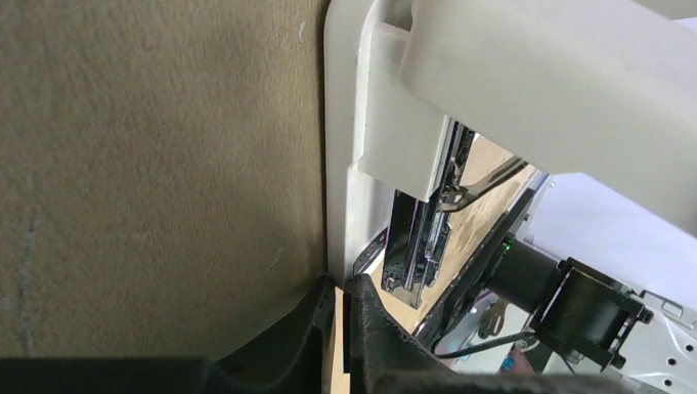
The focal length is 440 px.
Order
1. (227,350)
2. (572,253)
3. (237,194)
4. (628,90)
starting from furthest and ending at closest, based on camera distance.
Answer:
(572,253)
(227,350)
(237,194)
(628,90)

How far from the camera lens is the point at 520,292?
17.37 inches

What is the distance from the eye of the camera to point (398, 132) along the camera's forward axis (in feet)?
0.324

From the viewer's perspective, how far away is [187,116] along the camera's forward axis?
73 millimetres

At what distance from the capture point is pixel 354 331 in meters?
0.093

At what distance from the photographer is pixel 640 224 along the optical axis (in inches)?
25.39

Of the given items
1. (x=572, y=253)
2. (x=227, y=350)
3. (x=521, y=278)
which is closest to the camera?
(x=227, y=350)

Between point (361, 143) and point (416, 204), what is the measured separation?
0.114ft

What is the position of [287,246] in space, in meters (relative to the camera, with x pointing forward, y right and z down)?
(0.119, -0.016, 0.013)

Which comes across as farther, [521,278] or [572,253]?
[572,253]

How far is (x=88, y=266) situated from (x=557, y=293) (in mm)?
441

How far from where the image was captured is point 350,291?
12.6cm

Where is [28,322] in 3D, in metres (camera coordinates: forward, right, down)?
(0.067, -0.048, 0.019)

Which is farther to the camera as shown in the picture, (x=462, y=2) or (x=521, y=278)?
(x=521, y=278)

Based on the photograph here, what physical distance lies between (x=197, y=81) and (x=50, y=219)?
29mm

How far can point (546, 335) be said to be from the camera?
0.417m

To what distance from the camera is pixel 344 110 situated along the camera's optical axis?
97 mm

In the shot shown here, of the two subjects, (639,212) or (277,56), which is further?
(639,212)

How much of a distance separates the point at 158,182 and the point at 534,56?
6.4cm

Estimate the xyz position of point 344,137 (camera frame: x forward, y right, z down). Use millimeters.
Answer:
(103, -1, -14)

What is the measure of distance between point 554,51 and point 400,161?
0.143 ft

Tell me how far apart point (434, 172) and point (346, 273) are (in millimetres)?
52

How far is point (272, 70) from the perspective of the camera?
0.083 meters
